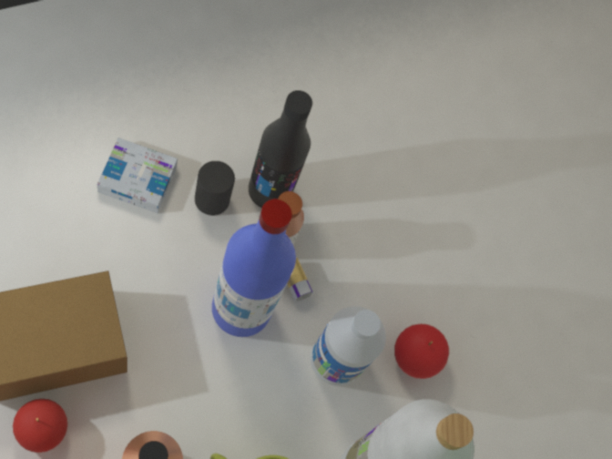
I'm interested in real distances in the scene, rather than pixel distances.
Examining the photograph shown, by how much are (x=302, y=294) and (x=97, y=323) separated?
0.845ft

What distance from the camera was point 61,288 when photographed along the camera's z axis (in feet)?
3.363

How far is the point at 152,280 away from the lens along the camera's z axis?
1127 millimetres

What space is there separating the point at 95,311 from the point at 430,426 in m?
0.413

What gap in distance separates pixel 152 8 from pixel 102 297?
465 mm

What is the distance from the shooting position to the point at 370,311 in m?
0.991

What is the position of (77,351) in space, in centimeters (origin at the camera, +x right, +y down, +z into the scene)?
(-25.4, 13.6, 100.1)

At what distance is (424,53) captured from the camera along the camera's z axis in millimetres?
1333

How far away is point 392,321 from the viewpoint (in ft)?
3.813

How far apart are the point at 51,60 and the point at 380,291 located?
0.542m

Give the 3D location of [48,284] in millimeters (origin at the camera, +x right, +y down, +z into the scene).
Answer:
(-293, 63, 1024)

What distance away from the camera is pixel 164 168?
115.8cm

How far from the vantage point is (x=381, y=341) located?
1020mm

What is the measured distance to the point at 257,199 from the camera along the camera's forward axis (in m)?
1.178

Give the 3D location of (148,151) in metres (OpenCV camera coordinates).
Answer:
(-0.203, -0.101, 1.164)

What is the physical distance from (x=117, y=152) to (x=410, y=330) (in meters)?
0.434

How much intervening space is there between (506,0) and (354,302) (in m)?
0.566

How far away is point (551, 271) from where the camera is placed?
48.46 inches
